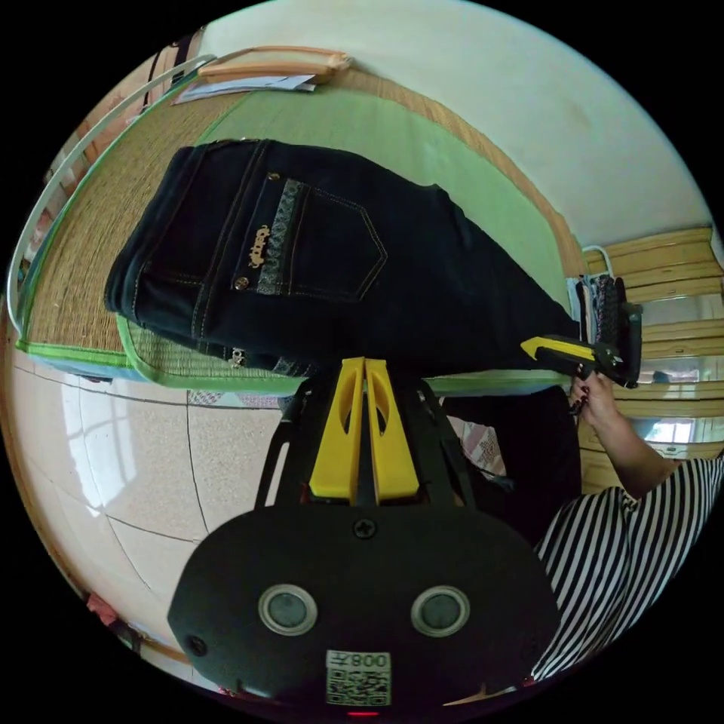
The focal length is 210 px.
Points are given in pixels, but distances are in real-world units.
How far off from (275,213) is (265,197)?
2.9cm

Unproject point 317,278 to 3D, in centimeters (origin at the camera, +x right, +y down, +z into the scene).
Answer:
(-5.3, -10.4, 22.5)

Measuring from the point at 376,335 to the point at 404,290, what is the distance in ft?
0.246

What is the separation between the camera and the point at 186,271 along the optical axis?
163 mm

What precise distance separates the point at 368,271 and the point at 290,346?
0.444ft

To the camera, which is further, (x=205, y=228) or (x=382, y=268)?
(x=382, y=268)

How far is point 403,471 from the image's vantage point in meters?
0.068

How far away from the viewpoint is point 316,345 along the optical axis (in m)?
0.223

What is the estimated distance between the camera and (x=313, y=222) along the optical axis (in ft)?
0.721

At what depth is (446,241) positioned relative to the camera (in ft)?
0.934

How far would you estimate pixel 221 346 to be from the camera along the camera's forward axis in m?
0.197

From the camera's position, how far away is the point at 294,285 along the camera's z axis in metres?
0.213

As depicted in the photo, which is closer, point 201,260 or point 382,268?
point 201,260

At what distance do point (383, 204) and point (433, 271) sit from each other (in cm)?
12.9

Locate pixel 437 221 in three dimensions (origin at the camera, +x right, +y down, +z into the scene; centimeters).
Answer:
(11.5, -23.7, 27.9)

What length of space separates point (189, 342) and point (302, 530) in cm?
23.6

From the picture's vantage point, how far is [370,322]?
0.251 meters

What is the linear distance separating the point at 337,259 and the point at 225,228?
5.51 inches

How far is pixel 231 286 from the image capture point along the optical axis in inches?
7.31

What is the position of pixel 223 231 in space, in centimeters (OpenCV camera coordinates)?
(-15.9, -15.6, 17.6)
